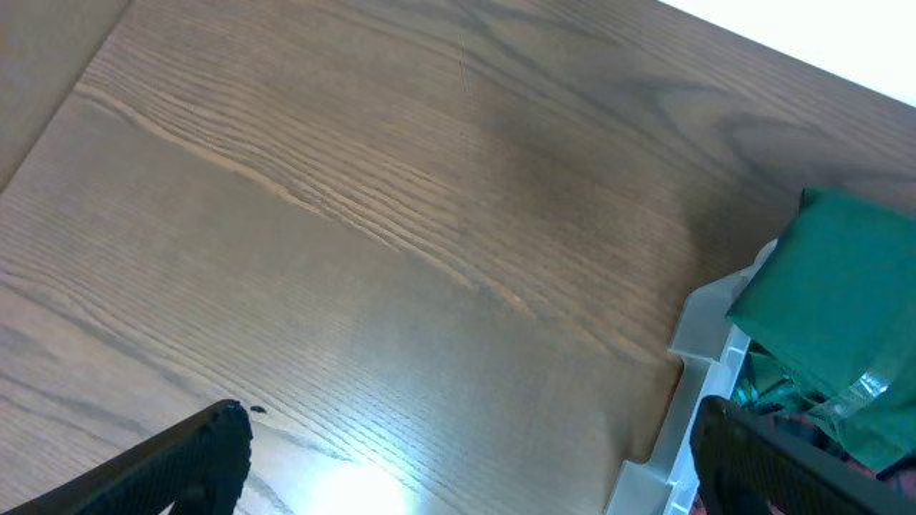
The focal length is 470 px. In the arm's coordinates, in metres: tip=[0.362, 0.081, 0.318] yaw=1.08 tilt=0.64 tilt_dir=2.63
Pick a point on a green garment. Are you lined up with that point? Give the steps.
Green garment: pixel (825, 305)
Where the gripper would land if it went straight down: (452, 363)
Offset right in the picture: about 0.230 m
Offset up in the picture: about 0.041 m
Picture right, in the arm's axes = (cos(yaw), sin(yaw)) = (cos(1.08), sin(1.08)) = (0.471, 0.882)
Picture up, in the arm's axes = (-sin(yaw), cos(yaw)) = (-0.882, 0.471)
Move = offset right * picture right + offset up * picture up = 0.230 * (0.471, 0.882) + 0.041 * (-0.882, 0.471) = (0.072, 0.222) m
Goal = tip + move = (0.362, 0.081) + (0.072, 0.222) = (0.434, 0.303) m
Length of the move = sqrt(0.072^2 + 0.222^2) = 0.233 m
Lined up (within 0.02 m)? 0.233 >= 0.02, so no
